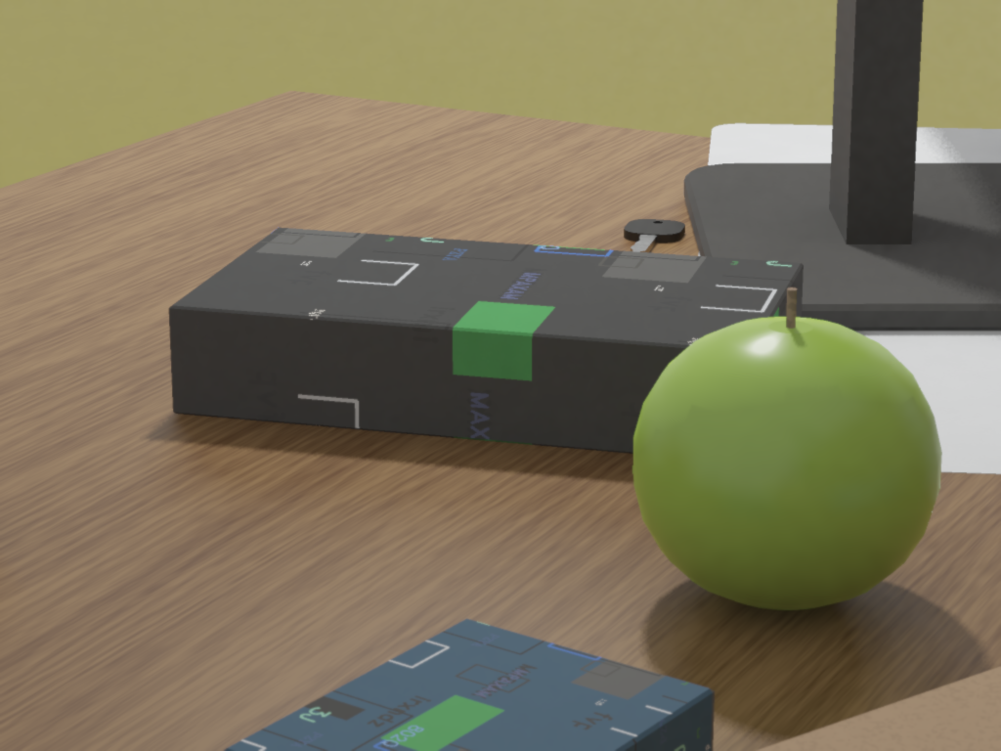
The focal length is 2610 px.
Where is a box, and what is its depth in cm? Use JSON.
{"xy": [454, 334], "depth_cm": 80.4}
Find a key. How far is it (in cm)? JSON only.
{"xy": [653, 233], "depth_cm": 103.9}
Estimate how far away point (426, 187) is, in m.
1.128
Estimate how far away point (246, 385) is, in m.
0.827
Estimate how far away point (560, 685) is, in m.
0.569
